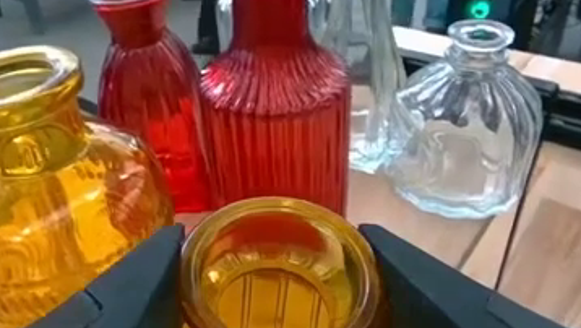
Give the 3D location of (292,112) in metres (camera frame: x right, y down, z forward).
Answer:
(0.000, -0.018, 0.182)

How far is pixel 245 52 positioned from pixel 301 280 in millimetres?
111

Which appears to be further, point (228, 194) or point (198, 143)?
point (198, 143)

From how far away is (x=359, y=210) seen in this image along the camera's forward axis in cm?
26.5

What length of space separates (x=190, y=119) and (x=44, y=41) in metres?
3.07

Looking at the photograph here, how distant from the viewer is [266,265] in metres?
0.10

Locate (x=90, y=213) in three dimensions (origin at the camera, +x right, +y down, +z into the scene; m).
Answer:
(-0.057, 0.014, 0.143)

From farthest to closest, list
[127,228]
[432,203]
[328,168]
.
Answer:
[432,203], [328,168], [127,228]

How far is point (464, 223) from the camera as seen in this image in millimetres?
255

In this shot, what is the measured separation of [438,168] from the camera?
0.815 ft

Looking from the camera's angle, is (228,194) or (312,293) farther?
(228,194)

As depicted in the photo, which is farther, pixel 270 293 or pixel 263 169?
pixel 263 169

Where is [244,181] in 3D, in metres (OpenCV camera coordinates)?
(-0.018, 0.006, 0.200)

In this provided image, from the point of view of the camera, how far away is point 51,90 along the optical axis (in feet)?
0.44

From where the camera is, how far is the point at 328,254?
3.92 inches

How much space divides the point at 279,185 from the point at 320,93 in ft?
0.12

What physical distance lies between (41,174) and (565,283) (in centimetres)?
39.5

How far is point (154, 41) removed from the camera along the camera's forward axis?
0.747 ft

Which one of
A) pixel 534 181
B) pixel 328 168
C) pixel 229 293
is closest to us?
pixel 229 293

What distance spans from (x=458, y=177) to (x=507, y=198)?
2.7 centimetres

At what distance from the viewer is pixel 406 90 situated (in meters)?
0.26

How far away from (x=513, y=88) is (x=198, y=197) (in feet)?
0.50

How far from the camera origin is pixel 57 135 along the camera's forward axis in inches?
5.53
